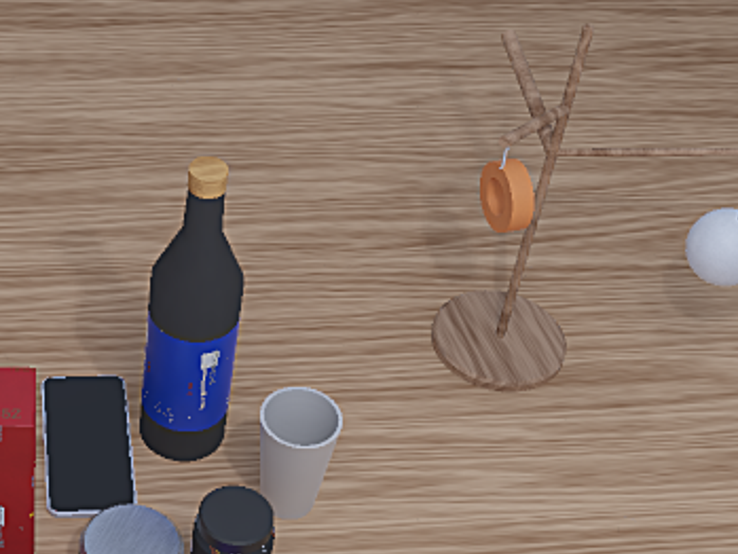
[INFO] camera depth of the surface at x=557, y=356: 1.6 m
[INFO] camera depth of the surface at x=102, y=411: 1.5 m
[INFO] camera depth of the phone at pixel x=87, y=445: 1.5 m
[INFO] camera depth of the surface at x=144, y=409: 1.5 m
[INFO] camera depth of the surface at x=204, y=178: 1.3 m
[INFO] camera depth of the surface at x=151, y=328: 1.4 m
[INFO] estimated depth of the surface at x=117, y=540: 1.4 m
